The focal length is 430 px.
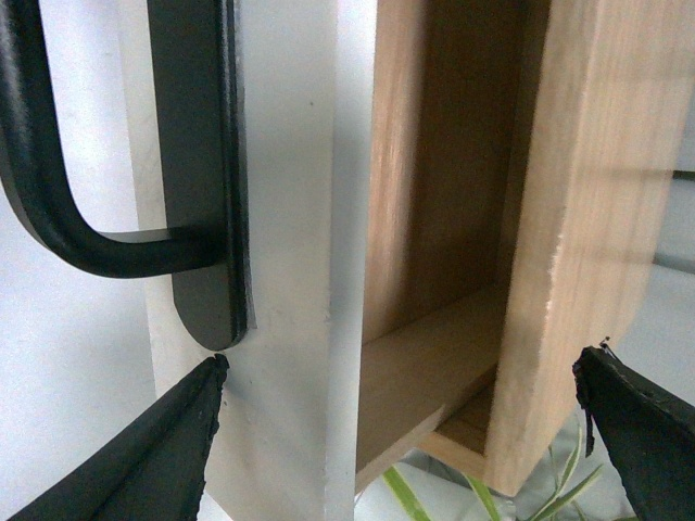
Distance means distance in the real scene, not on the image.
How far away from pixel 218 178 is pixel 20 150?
0.030m

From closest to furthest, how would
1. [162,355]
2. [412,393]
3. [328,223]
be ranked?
[328,223], [162,355], [412,393]

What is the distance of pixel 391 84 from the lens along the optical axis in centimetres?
18.1

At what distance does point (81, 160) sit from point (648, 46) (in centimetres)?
24.3

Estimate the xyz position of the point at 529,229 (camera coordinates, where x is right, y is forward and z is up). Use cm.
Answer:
(4.9, 11.6, 1.0)

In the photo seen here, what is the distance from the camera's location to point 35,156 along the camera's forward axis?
63 mm

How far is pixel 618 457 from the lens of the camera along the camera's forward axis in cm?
8.8

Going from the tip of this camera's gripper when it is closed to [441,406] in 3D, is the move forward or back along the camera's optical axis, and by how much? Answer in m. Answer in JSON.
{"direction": "forward", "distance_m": 0.048}

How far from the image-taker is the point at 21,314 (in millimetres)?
204

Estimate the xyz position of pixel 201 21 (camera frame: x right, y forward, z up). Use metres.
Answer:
(-0.026, 0.076, 0.044)

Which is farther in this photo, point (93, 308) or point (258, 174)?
point (93, 308)

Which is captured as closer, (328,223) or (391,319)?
(328,223)

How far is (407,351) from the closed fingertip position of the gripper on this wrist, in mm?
95

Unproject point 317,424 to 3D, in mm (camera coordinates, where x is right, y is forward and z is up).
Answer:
(-6, 85, -31)

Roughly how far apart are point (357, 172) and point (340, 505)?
7.0cm

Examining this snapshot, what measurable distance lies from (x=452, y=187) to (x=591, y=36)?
0.136 m

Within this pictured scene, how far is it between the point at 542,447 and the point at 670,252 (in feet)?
0.921

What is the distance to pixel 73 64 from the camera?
0.199m

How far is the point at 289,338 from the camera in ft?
0.277

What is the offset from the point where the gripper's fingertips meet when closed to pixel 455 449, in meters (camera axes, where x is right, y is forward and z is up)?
(0.028, 0.045, -0.040)

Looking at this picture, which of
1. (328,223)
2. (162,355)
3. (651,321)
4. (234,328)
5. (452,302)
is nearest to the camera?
(328,223)

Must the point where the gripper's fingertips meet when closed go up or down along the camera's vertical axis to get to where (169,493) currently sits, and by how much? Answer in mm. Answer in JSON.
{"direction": "down", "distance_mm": 19}

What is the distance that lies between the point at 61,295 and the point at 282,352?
0.603 feet

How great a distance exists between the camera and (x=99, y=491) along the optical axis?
0.063m

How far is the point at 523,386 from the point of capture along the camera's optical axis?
0.411 feet

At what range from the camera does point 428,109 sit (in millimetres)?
205

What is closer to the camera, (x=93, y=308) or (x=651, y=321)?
(x=93, y=308)
